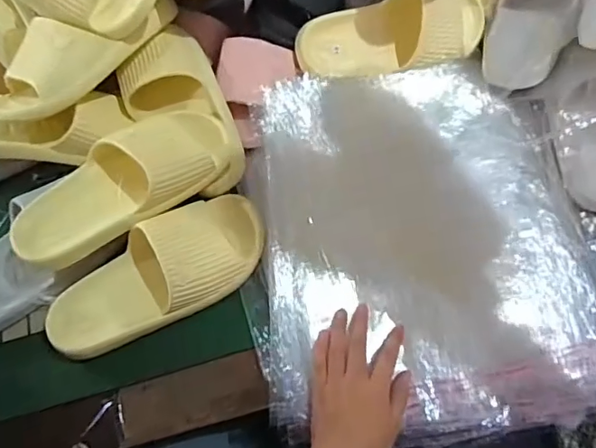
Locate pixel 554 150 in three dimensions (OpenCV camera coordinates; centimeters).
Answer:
(29.9, -8.6, 59.3)

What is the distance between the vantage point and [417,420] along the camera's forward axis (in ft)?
1.63

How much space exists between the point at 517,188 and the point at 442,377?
238mm

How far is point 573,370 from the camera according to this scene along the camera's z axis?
1.668 feet

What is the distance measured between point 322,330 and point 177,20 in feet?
1.38

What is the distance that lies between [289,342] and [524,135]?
368 millimetres

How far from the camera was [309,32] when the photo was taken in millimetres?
635

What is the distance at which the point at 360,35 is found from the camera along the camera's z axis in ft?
2.16

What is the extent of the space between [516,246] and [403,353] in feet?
0.58

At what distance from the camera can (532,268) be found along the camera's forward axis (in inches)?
21.70

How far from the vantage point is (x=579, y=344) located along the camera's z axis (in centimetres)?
51.8

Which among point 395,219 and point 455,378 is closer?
point 455,378

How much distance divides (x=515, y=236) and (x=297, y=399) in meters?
0.30

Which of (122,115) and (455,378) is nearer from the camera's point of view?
(455,378)

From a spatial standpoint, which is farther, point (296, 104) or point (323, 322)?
point (296, 104)

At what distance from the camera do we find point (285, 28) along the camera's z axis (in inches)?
25.60

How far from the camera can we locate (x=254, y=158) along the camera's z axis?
0.60m

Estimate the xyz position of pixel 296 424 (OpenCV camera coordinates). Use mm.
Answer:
(-1, 198, 503)

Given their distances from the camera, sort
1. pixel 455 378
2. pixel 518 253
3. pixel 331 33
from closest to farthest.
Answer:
pixel 455 378 → pixel 518 253 → pixel 331 33

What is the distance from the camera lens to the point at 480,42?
2.191ft

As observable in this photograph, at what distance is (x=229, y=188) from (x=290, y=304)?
0.16 metres

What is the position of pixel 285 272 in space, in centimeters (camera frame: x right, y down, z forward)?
(-1.3, 5.1, 54.1)

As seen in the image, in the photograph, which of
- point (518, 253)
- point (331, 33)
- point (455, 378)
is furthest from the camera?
point (331, 33)
